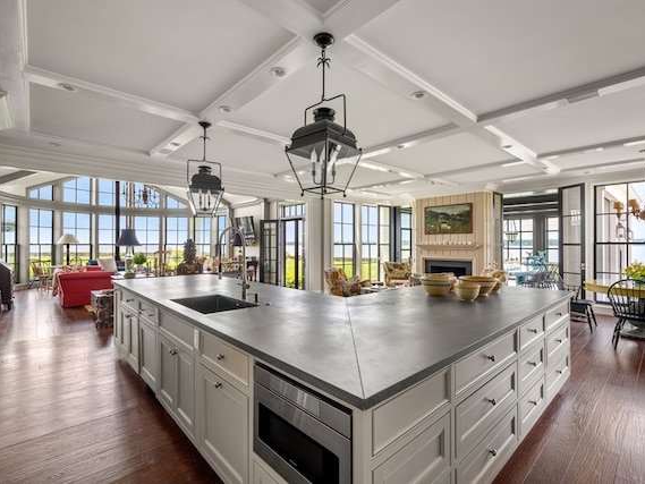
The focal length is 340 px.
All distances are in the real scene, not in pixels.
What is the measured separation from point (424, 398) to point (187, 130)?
3.48m

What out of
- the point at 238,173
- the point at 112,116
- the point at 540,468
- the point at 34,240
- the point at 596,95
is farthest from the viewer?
the point at 34,240

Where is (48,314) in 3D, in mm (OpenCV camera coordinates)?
(-4951, 1310, 6110)

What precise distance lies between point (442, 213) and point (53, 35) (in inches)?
297

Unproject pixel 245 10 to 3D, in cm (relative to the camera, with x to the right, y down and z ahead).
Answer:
(-42, -125, 183)

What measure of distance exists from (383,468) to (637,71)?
10.2 ft

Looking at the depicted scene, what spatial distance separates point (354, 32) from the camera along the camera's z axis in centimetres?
194

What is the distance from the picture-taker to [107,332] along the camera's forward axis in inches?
192

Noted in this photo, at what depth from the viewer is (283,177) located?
6418 millimetres

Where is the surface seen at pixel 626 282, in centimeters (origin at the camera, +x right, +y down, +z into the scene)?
(408, 55, 450)

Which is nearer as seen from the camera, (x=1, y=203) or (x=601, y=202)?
(x=601, y=202)

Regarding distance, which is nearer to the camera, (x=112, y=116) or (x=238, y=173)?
(x=112, y=116)

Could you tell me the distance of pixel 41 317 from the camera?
19.1ft

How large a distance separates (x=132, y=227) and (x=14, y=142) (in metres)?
8.25

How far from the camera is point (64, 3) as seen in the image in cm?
178

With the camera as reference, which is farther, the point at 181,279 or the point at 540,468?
the point at 181,279

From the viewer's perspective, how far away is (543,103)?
2.87m

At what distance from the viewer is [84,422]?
2.46 meters

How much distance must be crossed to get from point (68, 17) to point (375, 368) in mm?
2434

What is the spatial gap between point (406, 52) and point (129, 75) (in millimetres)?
2006

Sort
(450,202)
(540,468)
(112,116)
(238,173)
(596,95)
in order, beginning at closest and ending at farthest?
(540,468)
(596,95)
(112,116)
(238,173)
(450,202)

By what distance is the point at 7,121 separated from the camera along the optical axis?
10.6 feet

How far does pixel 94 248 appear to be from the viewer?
1099 centimetres
